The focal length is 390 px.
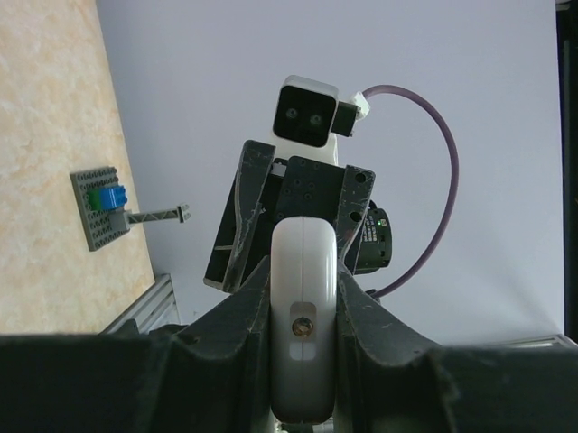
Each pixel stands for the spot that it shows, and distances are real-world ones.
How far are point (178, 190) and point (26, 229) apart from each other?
41.0cm

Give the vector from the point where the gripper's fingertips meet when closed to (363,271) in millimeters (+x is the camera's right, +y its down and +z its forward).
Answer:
(64, 31, 211)

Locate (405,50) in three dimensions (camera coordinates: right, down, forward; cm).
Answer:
(24.7, -35.3, 81.8)

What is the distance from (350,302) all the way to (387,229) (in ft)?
0.860

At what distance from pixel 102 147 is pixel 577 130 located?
2.768m

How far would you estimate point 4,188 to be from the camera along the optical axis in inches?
19.04

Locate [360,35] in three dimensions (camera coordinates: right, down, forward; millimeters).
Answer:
(152, -384, 818)

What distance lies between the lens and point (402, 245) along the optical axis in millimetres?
906

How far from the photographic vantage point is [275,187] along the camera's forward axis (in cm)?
27.3

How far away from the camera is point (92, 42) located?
738 millimetres

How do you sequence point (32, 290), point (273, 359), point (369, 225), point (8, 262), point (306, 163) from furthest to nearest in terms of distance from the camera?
1. point (32, 290)
2. point (8, 262)
3. point (369, 225)
4. point (306, 163)
5. point (273, 359)

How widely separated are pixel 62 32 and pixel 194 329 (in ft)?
2.443

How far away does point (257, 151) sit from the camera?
10.36 inches

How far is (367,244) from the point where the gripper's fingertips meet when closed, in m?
0.204

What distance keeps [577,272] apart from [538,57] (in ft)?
7.545

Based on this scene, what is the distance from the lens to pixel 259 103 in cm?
85.8

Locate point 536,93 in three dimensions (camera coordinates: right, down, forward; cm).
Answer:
(53.6, -26.7, 81.7)

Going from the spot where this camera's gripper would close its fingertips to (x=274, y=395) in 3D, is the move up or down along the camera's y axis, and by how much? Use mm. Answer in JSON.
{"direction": "down", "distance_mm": 24}

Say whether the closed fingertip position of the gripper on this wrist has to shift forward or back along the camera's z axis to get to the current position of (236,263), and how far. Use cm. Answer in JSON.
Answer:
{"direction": "forward", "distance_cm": 6.7}

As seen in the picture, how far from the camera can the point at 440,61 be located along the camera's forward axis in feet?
2.683

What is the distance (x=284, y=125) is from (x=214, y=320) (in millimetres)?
219

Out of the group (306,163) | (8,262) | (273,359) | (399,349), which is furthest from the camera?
(8,262)

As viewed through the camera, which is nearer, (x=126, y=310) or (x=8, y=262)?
(x=8, y=262)

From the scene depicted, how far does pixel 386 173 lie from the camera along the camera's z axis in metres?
0.873

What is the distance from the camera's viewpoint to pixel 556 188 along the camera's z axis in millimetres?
857

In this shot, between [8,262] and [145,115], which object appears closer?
[8,262]

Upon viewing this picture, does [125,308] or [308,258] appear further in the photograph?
[125,308]
